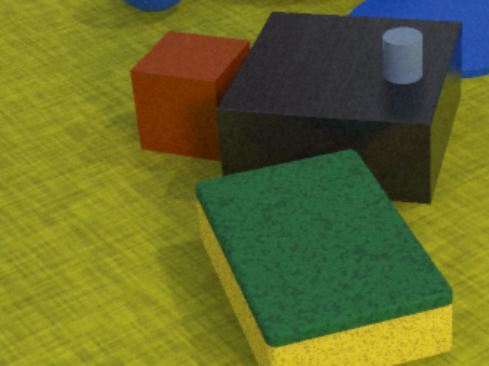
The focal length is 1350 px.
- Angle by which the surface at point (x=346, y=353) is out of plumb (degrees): 0
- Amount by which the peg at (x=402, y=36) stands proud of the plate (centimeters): 1.7
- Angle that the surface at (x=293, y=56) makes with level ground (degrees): 0
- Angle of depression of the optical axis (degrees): 32
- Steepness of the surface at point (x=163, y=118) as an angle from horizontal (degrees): 90
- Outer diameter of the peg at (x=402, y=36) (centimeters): 1.6
